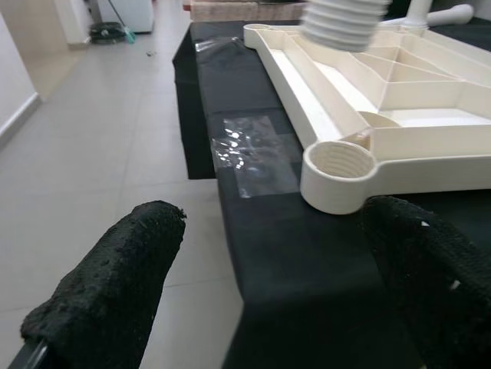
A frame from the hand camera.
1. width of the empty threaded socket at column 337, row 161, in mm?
roughly 51mm
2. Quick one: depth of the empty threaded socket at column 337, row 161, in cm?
25.9cm from the camera.
